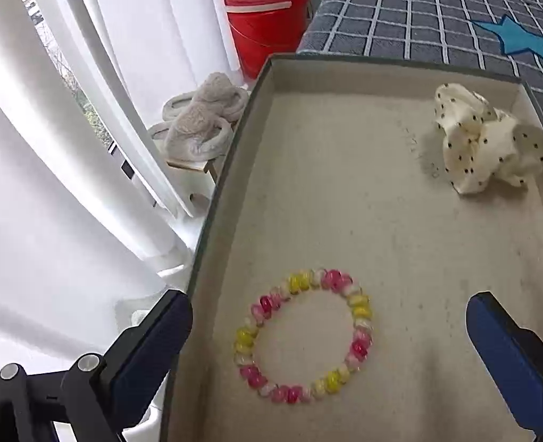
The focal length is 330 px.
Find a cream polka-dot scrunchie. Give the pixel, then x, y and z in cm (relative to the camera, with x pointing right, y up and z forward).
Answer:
[489,146], at (11.7, 3.9, 14.6)

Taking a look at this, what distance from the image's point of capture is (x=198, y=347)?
153 millimetres

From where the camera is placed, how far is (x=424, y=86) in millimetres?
216

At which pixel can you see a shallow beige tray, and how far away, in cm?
(243, 134), 20.1 cm

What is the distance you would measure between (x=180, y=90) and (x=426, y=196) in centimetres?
81.6

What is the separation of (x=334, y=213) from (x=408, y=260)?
5.1 centimetres

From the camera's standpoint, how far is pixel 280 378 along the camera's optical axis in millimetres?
151

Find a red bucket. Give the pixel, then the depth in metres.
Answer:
[268,10], 0.885 metres

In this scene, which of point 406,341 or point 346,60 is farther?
point 346,60

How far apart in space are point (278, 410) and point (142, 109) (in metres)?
0.768

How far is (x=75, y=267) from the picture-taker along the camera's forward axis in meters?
0.482

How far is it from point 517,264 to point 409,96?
0.494 feet

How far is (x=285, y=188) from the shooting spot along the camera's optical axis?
207 millimetres

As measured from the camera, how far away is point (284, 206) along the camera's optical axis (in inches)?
7.88

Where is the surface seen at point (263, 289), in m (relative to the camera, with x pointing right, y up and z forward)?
(-0.005, -0.037, 0.177)

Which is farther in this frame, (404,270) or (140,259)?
(140,259)

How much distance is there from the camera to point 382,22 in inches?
11.92

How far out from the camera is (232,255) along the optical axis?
0.190m

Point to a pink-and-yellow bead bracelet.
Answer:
(306, 335)

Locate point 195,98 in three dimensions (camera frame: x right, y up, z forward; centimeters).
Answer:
(-18.7, 28.2, 72.7)

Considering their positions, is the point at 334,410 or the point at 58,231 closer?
the point at 334,410
